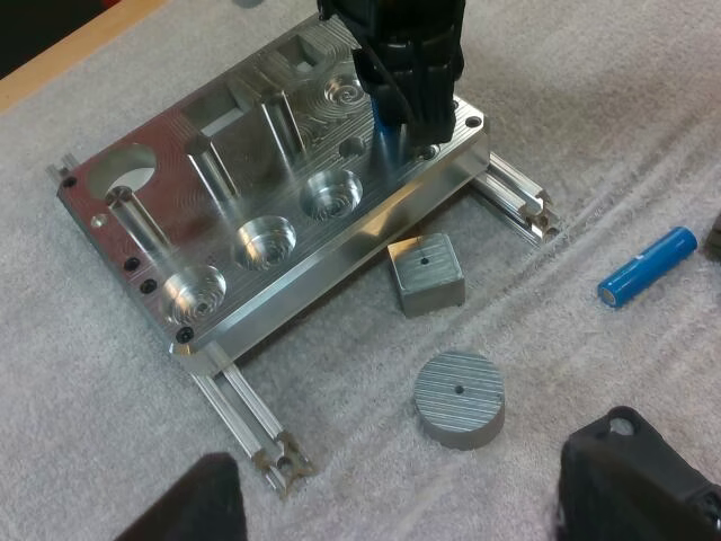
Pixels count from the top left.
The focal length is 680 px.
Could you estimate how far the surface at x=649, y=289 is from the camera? About 16.6 inches
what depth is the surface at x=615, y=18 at About 21.8 inches
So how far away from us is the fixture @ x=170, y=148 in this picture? About 18.8 inches
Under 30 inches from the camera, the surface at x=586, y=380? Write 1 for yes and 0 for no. 1
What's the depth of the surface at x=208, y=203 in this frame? About 17.5 inches
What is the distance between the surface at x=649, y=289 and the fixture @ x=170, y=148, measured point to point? About 12.9 inches
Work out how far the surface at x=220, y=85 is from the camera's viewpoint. About 19.9 inches
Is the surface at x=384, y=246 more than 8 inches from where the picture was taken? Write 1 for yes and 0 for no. 1
